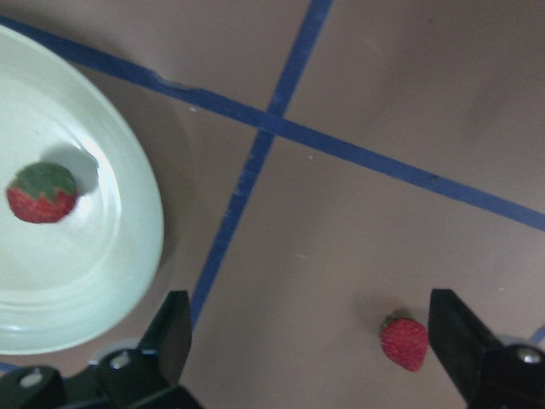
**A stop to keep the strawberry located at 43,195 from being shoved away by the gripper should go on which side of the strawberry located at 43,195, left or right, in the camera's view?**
left

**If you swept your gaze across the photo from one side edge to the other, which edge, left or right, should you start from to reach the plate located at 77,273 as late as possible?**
right

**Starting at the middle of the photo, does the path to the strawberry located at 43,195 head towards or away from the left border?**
towards

